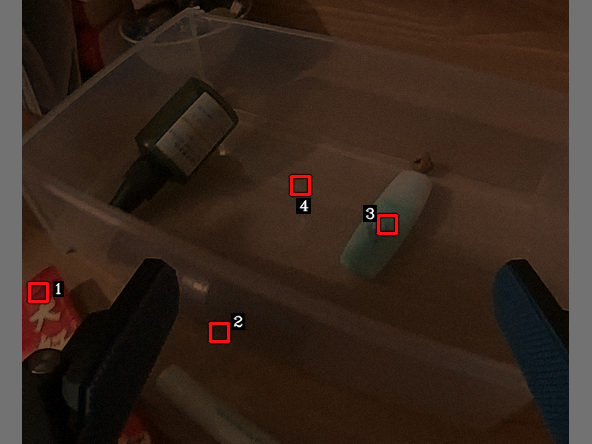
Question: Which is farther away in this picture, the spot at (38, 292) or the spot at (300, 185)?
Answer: the spot at (300, 185)

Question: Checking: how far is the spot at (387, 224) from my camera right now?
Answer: 236 mm

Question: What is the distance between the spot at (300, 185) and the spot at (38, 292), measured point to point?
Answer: 166 mm

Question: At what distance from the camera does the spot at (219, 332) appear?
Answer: 222 mm

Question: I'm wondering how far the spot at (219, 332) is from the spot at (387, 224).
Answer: 101 mm

